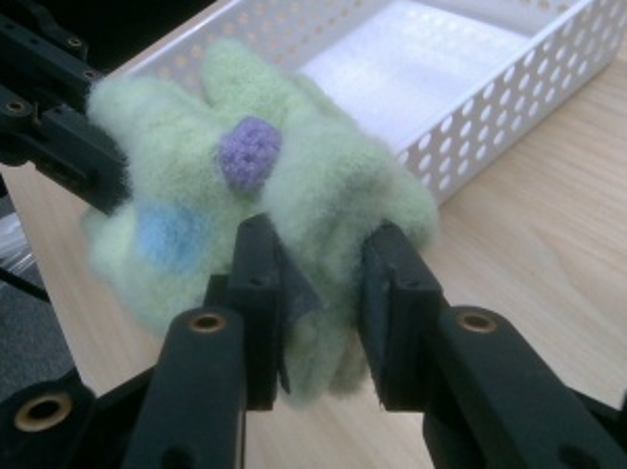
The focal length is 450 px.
(1) the small purple pom-pom, width
Solution: 0.012 meters wide.
